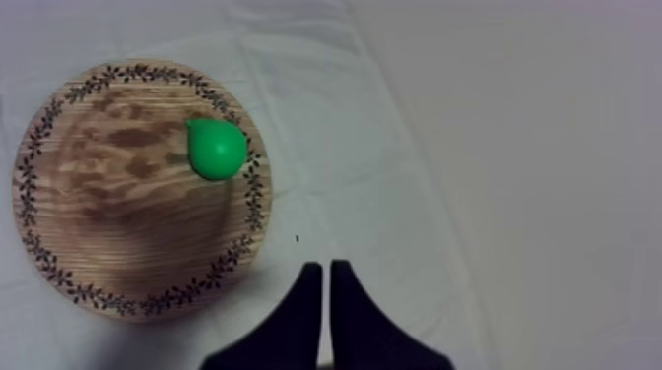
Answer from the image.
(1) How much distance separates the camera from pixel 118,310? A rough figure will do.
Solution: It's 13 inches away.
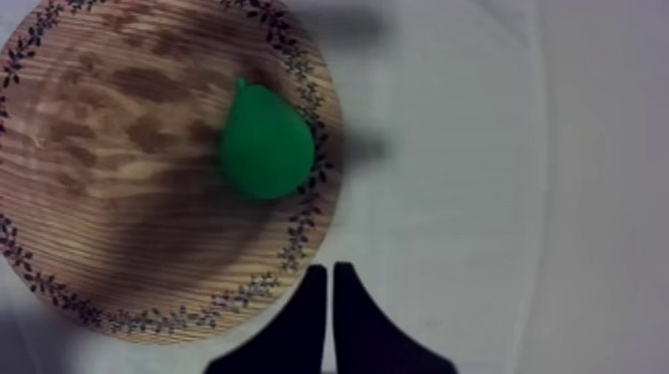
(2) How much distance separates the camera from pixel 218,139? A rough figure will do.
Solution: It's 11 inches away.
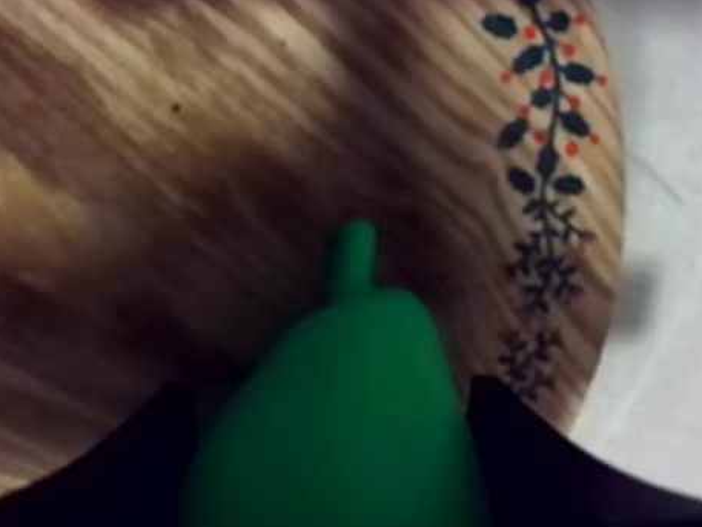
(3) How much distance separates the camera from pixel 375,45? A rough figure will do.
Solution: It's 4 inches away.
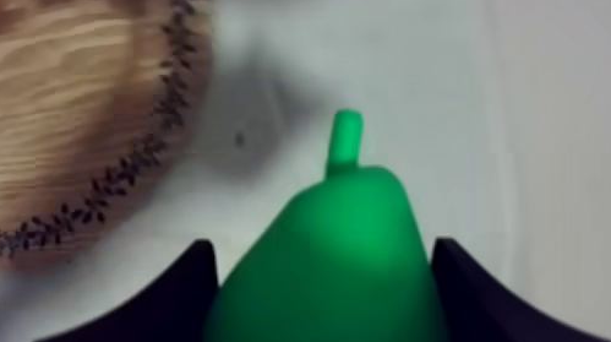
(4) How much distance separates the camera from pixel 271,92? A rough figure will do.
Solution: It's 13 inches away.
